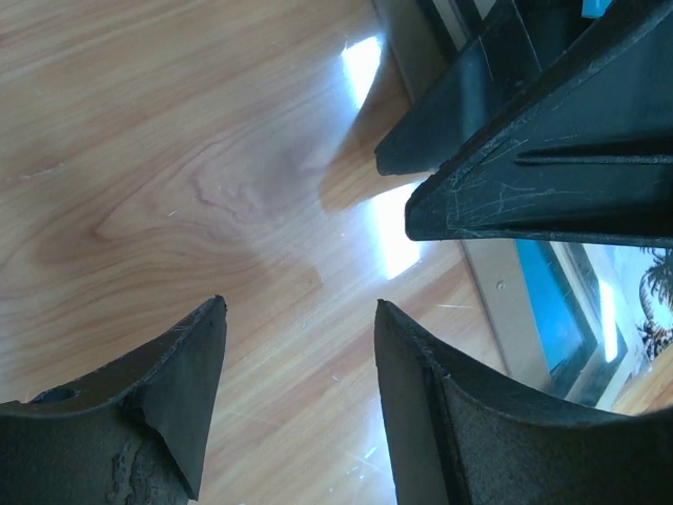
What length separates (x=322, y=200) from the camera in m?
0.199

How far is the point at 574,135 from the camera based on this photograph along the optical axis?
0.124m

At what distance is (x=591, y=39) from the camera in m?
0.115

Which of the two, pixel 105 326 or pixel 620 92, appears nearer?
pixel 620 92

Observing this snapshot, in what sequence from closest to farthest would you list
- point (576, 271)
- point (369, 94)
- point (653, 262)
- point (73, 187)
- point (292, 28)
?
point (73, 187) → point (292, 28) → point (369, 94) → point (576, 271) → point (653, 262)

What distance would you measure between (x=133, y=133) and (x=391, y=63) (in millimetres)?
115

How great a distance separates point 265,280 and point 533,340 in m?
0.172

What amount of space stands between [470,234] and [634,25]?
6.1cm

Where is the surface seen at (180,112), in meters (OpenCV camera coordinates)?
(-0.058, -0.052, 0.165)

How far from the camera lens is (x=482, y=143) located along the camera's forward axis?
12.5 centimetres

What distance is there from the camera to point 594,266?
28.6 cm

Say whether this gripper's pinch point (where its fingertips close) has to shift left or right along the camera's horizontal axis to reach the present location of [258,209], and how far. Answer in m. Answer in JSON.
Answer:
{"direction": "left", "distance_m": 0.020}

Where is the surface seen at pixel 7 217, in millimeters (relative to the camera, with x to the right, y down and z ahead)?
(-111, -12, 144)

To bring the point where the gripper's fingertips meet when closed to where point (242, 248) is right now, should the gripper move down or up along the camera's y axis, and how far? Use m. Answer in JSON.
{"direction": "up", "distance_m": 0.020}

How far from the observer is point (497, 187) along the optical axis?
0.131 m

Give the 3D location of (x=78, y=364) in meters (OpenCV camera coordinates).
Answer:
(-0.097, 0.042, 0.162)

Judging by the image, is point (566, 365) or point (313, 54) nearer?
point (313, 54)

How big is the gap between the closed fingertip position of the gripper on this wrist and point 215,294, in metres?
0.050

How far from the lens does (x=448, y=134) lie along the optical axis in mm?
183

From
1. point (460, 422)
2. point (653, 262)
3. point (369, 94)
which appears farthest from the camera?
point (653, 262)

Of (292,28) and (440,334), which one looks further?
(440,334)

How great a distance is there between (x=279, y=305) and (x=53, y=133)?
10.8 centimetres

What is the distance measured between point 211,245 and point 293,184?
0.043 m

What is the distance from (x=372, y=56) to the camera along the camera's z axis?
0.653 feet

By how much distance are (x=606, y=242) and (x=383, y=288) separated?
0.105m

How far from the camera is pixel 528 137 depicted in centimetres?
12.4

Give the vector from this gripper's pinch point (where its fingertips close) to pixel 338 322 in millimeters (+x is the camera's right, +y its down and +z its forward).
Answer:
(13, 14, 64)
